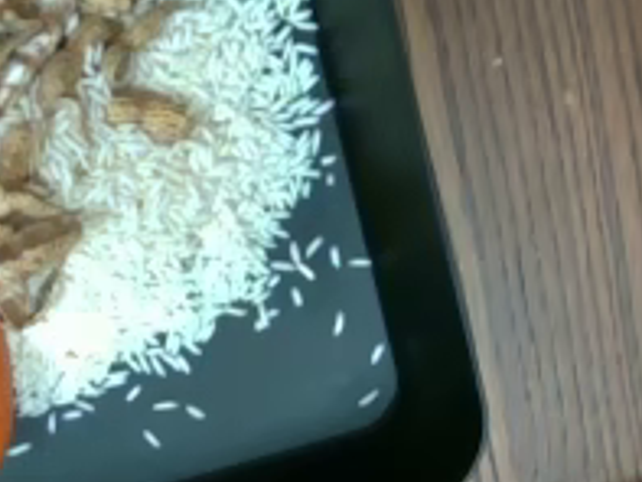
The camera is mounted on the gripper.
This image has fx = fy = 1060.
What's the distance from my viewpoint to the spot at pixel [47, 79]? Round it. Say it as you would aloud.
Twenty-six centimetres

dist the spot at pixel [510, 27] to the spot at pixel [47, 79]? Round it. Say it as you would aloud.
Twelve centimetres

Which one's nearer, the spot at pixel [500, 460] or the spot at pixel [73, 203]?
The spot at pixel [73, 203]

